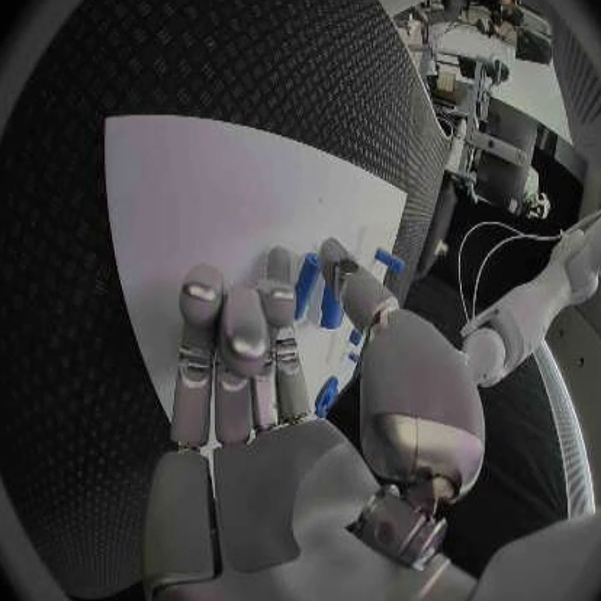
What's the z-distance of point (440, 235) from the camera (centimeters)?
123.2 cm.
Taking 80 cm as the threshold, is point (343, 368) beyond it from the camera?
No.
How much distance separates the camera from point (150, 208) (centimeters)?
7.3 cm.
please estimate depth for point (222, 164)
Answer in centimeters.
9.1 cm.
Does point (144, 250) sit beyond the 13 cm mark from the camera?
No.
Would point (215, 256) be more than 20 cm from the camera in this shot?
No.
